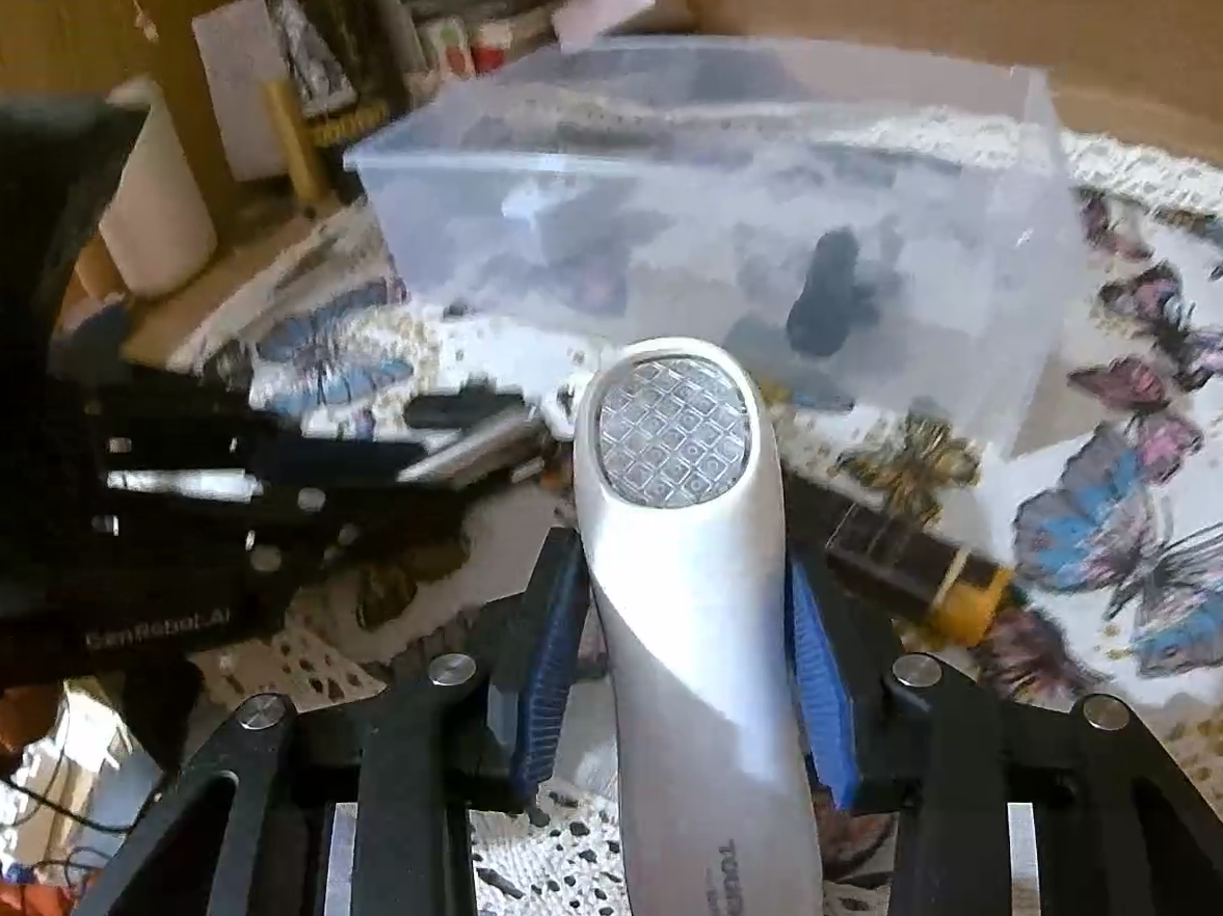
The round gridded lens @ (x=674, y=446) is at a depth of 10.6 cm.
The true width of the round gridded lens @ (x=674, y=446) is 2.7 cm.
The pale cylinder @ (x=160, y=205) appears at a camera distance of 32.4 cm.
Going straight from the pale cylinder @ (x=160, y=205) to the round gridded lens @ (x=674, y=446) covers 44.0 cm.
